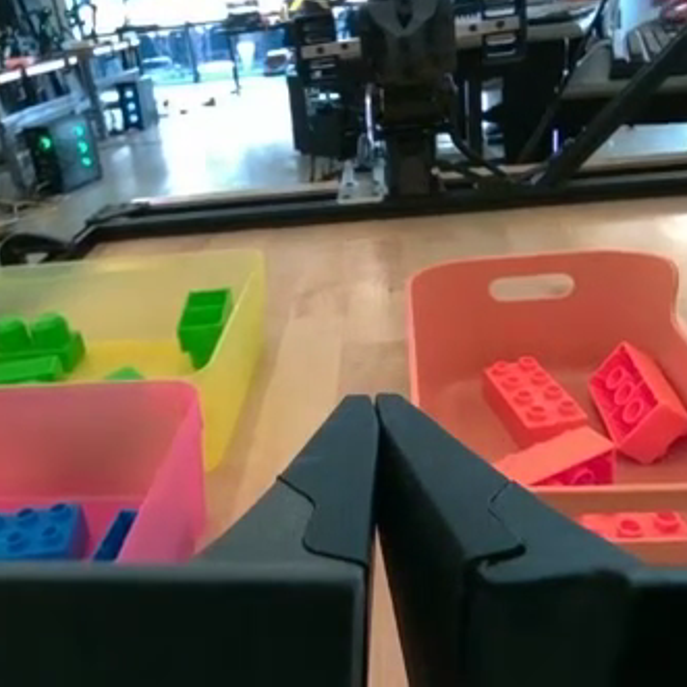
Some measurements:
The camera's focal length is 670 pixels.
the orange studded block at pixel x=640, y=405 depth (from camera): 32.5 cm.
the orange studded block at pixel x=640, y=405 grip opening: 3.5 cm.
